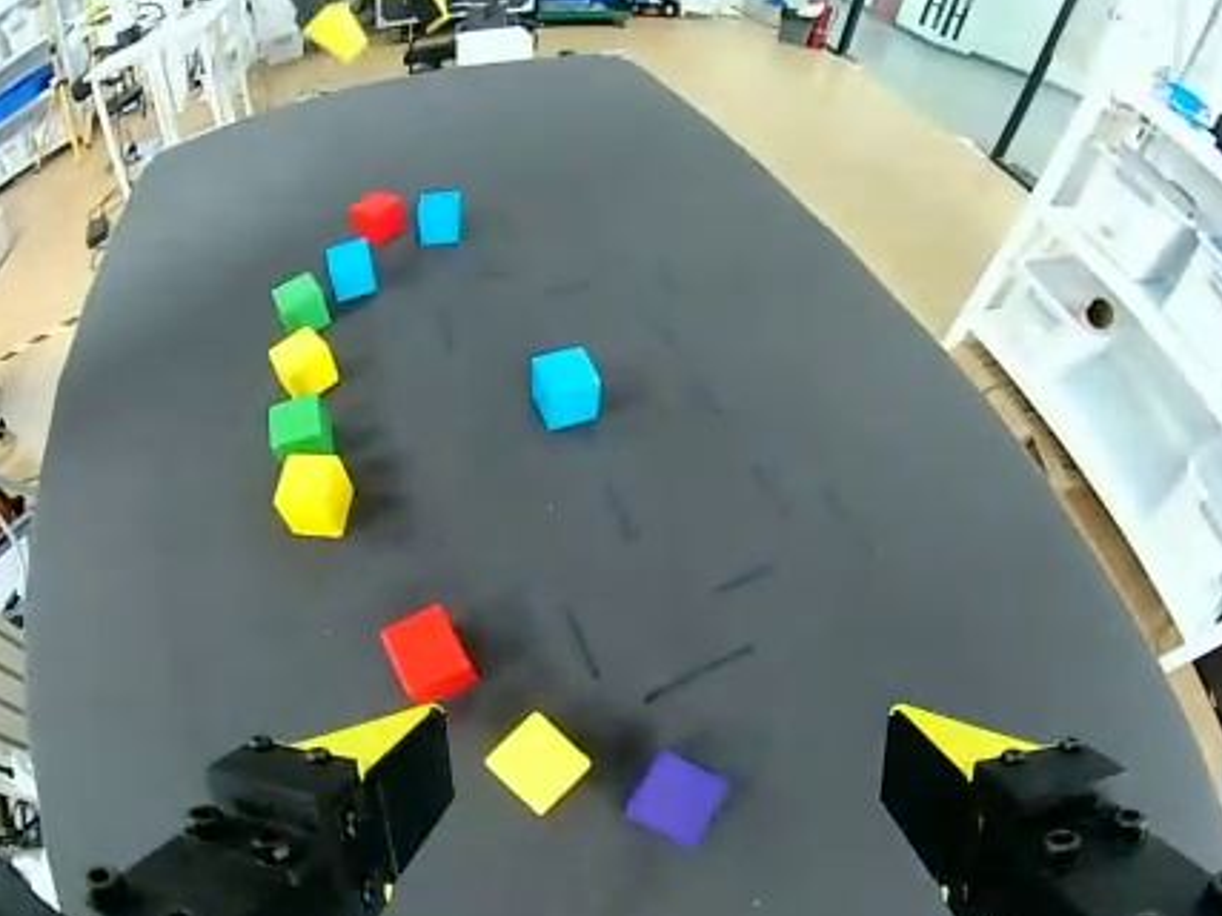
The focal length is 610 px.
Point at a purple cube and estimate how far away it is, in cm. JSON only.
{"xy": [679, 797], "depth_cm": 21.4}
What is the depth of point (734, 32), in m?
3.10
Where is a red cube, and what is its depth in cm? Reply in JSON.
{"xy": [424, 651], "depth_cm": 22.6}
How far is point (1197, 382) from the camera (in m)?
0.92
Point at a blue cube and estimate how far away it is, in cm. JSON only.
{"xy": [565, 379], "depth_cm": 31.3}
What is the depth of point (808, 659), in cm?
28.7
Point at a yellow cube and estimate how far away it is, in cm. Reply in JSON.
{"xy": [533, 759], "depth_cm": 21.2}
